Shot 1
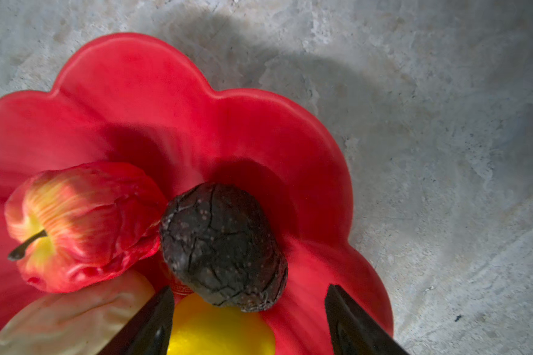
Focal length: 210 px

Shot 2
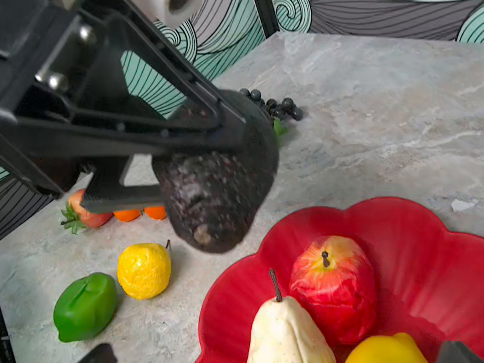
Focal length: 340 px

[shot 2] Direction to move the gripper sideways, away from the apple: left.
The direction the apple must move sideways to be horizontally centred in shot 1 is right.
